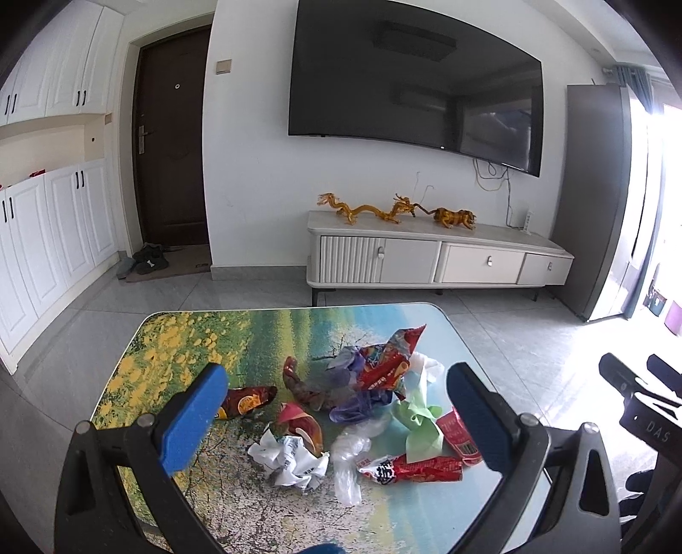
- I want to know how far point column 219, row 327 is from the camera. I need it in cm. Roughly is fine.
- ~41 centimetres.
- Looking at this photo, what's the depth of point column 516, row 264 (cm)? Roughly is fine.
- ~128 centimetres.
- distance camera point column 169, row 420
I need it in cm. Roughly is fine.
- ~6 centimetres.
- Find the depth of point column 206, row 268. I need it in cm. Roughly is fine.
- ~163 centimetres.
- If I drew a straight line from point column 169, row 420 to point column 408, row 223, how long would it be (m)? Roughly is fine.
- ~1.31 metres.
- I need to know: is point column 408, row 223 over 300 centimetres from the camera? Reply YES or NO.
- NO.
